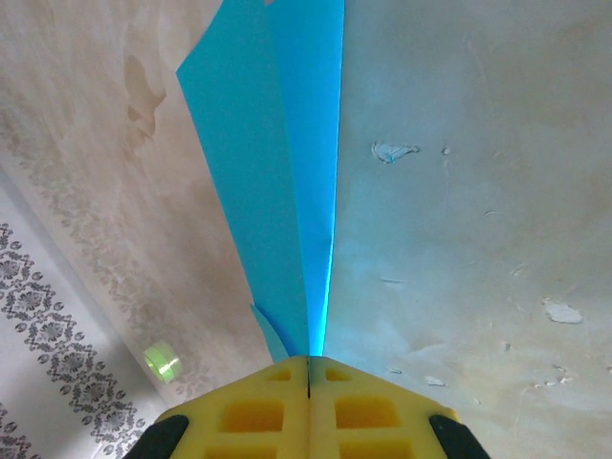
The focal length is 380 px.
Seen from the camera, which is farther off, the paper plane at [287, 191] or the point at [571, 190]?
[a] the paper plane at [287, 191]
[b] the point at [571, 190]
a
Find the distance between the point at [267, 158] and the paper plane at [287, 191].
13 mm
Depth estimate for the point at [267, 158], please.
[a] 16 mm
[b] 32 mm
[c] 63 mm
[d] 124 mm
d
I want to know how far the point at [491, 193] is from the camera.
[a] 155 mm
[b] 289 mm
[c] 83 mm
c
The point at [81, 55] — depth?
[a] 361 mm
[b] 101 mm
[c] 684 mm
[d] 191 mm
d
